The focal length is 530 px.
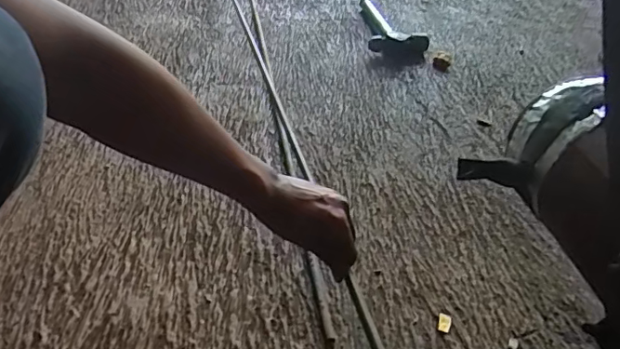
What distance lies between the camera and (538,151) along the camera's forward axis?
35.2 cm

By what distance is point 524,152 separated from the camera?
1.180 feet

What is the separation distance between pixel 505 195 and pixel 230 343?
513 mm

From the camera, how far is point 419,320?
684mm

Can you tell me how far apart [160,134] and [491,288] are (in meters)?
0.509

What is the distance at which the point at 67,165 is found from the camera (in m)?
0.847

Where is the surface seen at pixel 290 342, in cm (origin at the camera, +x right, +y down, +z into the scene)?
(-2.4, 20.3, 64.3)

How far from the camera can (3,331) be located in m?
0.611

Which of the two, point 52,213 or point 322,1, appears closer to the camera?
point 52,213

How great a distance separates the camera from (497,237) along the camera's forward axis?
806 millimetres

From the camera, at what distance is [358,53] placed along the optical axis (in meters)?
1.208

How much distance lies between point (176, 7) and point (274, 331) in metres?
0.938

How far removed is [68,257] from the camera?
0.709 m

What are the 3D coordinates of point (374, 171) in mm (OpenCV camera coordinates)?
(109, -5, 900)

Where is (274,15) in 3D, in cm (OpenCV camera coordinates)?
(-9.0, -40.6, 132.9)

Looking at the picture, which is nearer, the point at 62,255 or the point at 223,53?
the point at 62,255

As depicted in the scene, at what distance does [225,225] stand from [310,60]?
0.516 meters

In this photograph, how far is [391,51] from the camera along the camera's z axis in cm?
119.4

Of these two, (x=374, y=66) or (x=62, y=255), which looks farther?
(x=374, y=66)

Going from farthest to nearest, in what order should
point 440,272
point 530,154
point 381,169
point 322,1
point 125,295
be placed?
point 322,1 → point 381,169 → point 440,272 → point 125,295 → point 530,154

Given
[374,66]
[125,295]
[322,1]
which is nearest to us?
[125,295]

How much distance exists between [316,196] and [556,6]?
4.337ft

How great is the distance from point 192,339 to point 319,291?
0.173m
